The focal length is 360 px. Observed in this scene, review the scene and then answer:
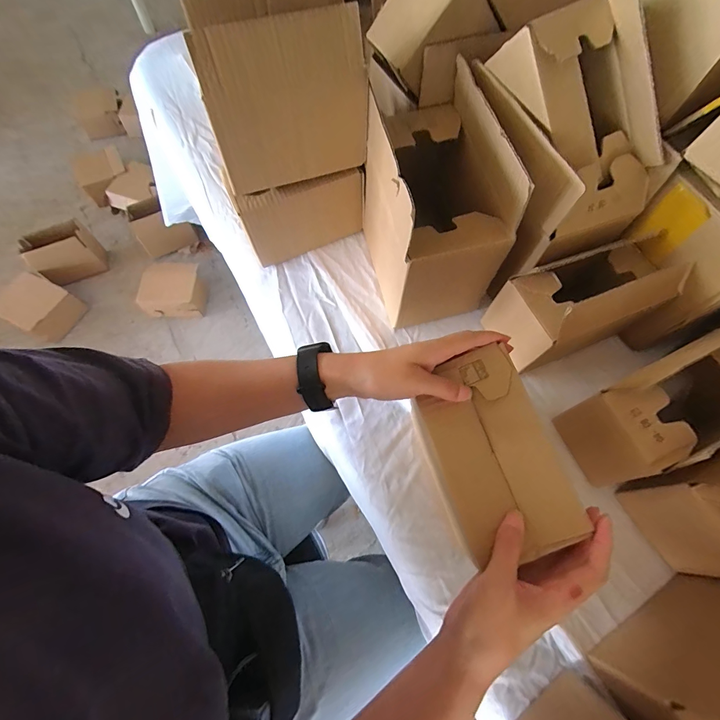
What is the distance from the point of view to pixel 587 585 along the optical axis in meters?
0.267

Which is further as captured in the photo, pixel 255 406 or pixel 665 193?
pixel 665 193

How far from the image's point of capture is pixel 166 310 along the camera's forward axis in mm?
1176

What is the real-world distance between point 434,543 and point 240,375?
30.4cm

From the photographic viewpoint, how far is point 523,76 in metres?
0.376

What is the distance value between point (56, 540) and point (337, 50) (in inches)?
18.64

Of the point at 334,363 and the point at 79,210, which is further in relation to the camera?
the point at 79,210

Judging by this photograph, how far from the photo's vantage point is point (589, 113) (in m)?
0.394

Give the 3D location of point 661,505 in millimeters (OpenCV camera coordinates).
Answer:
(329, 159, 397)

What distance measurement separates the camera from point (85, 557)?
0.195m

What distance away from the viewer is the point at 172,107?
69.1 centimetres

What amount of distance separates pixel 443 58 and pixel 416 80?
0.039 meters

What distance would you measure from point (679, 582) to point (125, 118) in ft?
6.966

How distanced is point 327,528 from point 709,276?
0.941 metres

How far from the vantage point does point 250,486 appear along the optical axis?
20.85 inches

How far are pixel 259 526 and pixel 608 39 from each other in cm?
70.0

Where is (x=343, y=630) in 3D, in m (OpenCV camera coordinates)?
(-0.022, 0.358, 0.481)

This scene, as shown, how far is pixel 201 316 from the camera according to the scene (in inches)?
47.47

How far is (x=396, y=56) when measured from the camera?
46.7 centimetres

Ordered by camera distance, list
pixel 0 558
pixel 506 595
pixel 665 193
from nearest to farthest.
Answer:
pixel 0 558 < pixel 506 595 < pixel 665 193

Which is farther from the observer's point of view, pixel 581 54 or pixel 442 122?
pixel 442 122

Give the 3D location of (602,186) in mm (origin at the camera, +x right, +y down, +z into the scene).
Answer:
(267, -192, 401)

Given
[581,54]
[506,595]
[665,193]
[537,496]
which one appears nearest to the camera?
[506,595]
